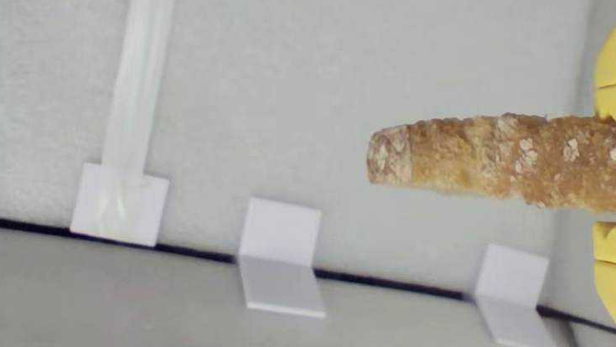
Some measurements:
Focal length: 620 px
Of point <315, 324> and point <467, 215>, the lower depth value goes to point <315, 324>.
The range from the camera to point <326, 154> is 23.6 inches.
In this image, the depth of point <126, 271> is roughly 20.0 inches.
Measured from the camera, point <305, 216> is 23.2 inches away.
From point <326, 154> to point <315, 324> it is 6.4 inches.
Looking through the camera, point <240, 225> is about 22.6 inches away.
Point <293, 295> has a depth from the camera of 21.7 inches.
